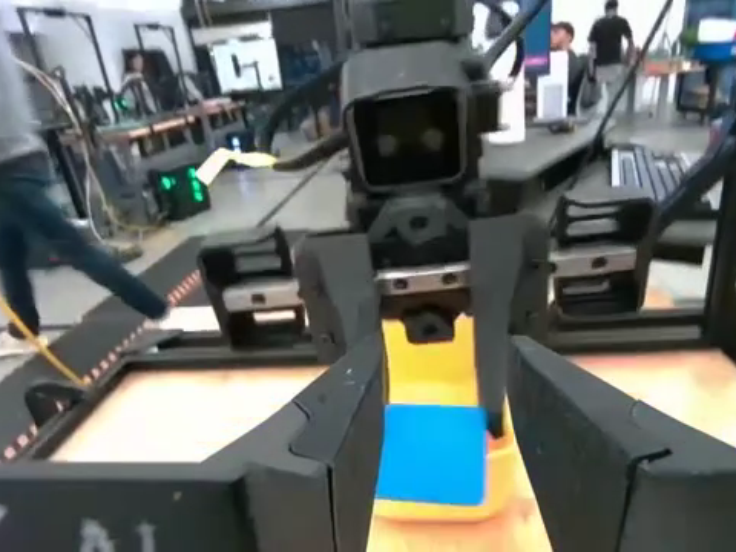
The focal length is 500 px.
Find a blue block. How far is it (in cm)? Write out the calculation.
Pixel: (433, 453)
Opposite edges: (431, 502), (434, 406)
Apparent size = √((434 − 431)² + (502 − 406)²) = 96 px
True size ≈ 2.4 cm
Depth = focal length × true size / apparent size = 500 × 2.4 / 96 = 12.5 cm
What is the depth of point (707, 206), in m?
0.728
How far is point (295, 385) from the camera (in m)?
0.565
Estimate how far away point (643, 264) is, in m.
0.199
